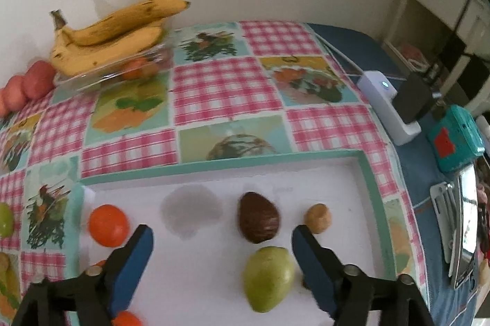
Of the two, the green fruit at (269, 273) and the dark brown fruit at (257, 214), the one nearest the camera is the green fruit.
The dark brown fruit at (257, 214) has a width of 0.033 meters.
